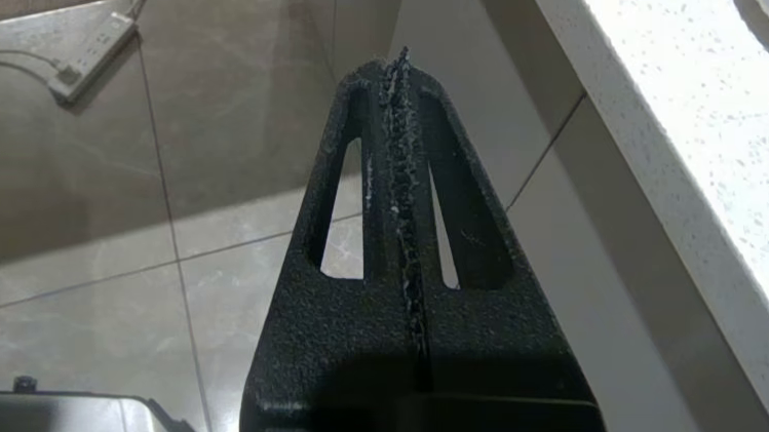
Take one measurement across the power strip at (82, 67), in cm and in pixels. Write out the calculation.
Physical span ≈ 22.0 cm
Opposite edges: (55, 98), (128, 16)
Span in pixels = sqrt((128 - 55)^2 + (98 - 16)^2) = 110 px
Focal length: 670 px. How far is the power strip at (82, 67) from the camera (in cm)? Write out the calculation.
Distance = focal length * physical span / span in pixels = 670 * 22.0 / 110 = 134.0 cm
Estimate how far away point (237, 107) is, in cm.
127.0
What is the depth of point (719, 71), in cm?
32.3
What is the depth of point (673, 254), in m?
0.349
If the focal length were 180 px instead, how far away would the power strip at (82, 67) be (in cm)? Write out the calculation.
Distance = focal length * physical span / span in pixels = 180 * 22.0 / 110 = 36.0 cm
